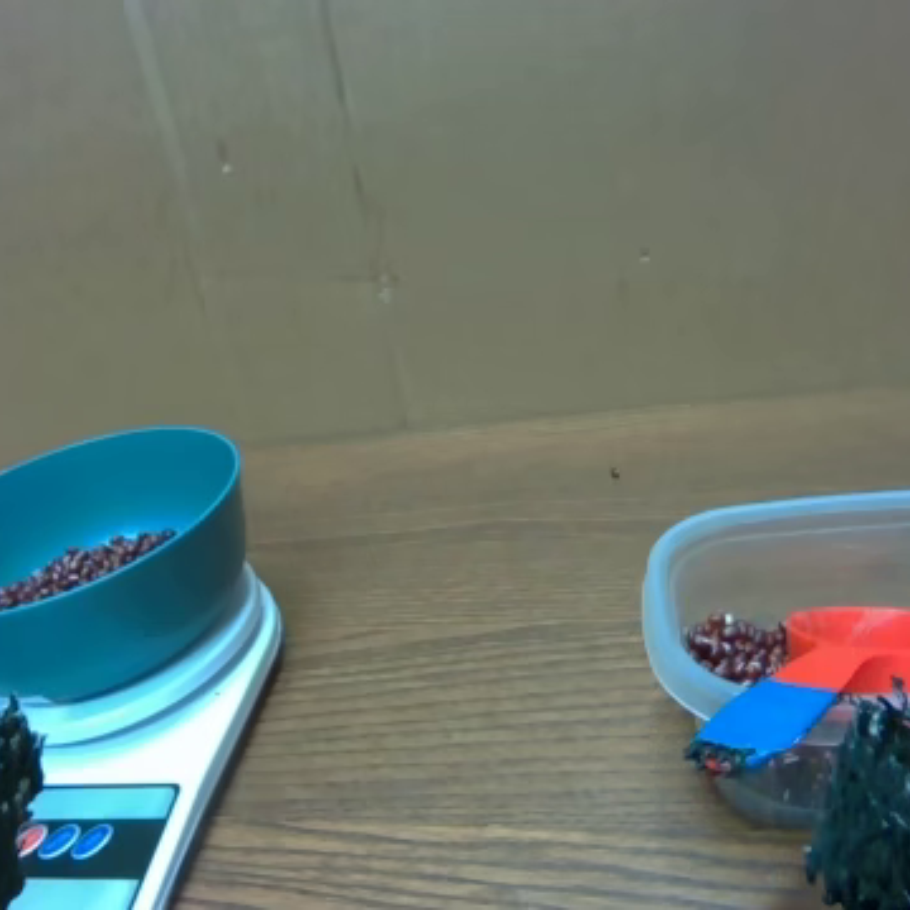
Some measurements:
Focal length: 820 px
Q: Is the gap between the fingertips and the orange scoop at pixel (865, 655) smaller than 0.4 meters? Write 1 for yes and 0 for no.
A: 1
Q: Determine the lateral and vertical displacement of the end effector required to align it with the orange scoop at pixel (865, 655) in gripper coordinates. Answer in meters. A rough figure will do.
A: Shift 0.13 meters to the right and 0.09 meters down.
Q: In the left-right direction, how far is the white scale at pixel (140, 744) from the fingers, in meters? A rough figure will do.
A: It's 0.13 meters to the left.
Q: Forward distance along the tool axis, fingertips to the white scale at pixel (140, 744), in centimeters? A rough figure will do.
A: Estimated 19 centimeters.
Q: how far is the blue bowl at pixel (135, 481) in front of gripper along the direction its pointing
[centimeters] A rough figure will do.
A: I'd say 34 centimeters.
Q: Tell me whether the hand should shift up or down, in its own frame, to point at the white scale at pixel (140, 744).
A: In the gripper's frame, the vertical direction toward the white scale at pixel (140, 744) is down.
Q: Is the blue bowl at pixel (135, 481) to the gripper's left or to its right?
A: Left!
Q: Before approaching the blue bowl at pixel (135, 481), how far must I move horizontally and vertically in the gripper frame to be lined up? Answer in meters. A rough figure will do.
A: The in-plane displacement from the gripper axis to the blue bowl at pixel (135, 481) amounts to 0.17 meters to the left and 0.13 meters down.
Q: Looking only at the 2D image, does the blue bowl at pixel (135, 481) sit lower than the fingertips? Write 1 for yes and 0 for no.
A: 0.
